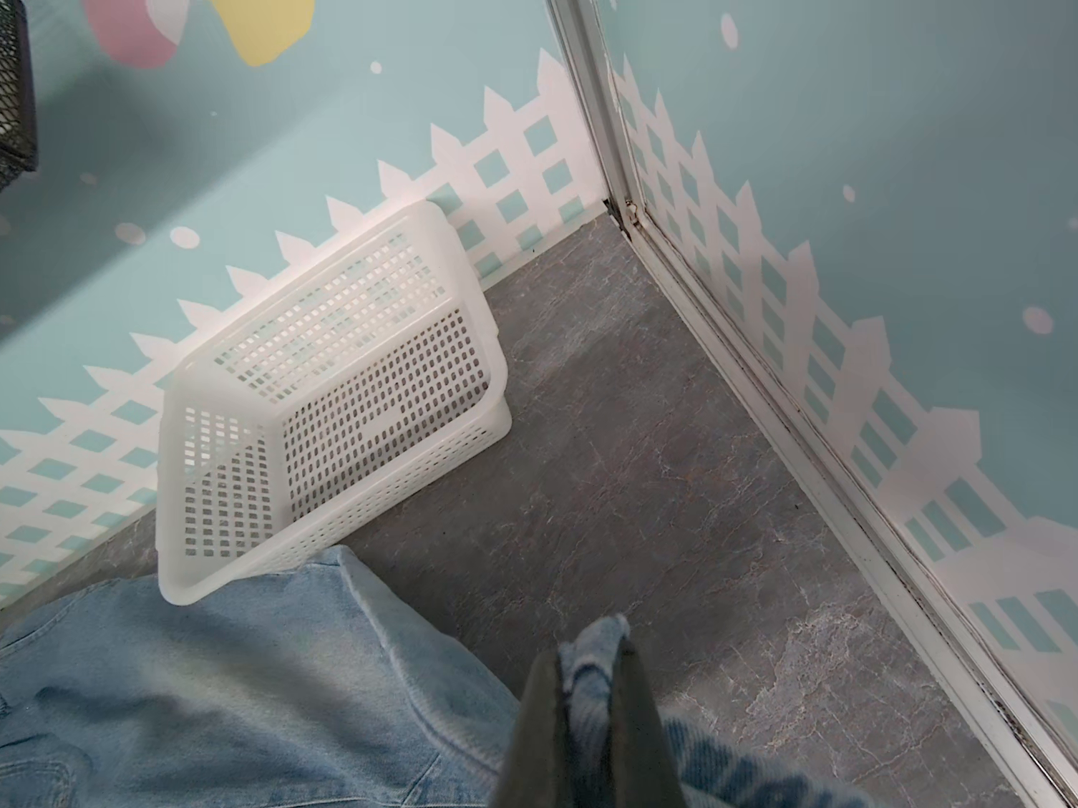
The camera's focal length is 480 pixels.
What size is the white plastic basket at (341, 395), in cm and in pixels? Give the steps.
Physical span ≈ 34.9 cm
Edge pixels: (156, 510), (485, 302)
Span in the image = √((485 − 156)² + (510 − 302)²) = 389 px
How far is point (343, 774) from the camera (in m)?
0.380
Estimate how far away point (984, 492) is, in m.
0.245
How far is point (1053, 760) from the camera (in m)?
0.299
